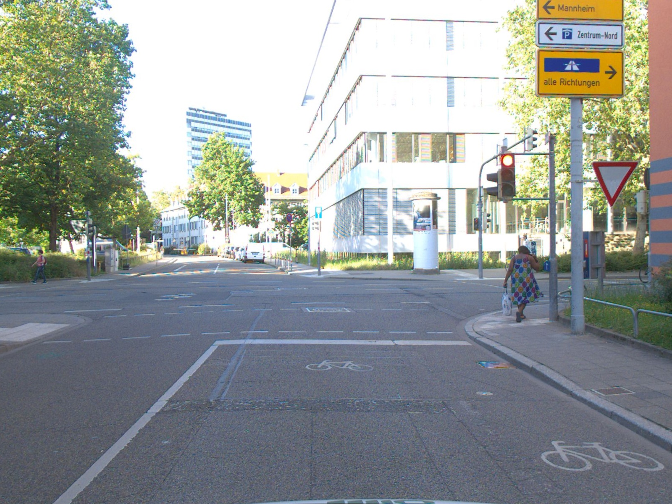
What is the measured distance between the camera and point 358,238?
48528mm

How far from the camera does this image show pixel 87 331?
13966 mm

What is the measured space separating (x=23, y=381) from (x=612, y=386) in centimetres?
715

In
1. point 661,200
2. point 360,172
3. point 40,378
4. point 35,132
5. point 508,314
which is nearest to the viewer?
point 40,378

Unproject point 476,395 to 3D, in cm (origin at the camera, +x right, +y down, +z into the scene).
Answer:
(153, 149, 735)

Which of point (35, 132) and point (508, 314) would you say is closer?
point (508, 314)

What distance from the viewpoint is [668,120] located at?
16.5 metres

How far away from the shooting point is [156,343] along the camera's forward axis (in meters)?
11.5

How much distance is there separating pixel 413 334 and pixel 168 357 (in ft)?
14.7

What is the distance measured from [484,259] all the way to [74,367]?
3474cm

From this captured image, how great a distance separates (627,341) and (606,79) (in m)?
4.14

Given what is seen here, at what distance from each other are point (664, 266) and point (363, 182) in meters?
35.8

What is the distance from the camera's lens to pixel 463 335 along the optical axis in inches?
487

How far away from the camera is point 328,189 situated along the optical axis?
7180 cm

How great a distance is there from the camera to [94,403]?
283 inches

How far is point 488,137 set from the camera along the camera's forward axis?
4812cm

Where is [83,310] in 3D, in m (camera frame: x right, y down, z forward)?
(-6.67, 1.48, 18.04)

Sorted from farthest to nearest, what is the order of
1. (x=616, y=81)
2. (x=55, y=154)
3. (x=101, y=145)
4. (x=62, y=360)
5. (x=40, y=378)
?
(x=55, y=154) → (x=101, y=145) → (x=616, y=81) → (x=62, y=360) → (x=40, y=378)

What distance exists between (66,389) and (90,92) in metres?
27.7

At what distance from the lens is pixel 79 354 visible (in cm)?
1072

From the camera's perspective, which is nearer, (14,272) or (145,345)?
(145,345)

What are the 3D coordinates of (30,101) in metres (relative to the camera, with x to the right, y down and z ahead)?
(-13.23, -6.23, 29.49)

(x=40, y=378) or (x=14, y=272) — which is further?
(x=14, y=272)
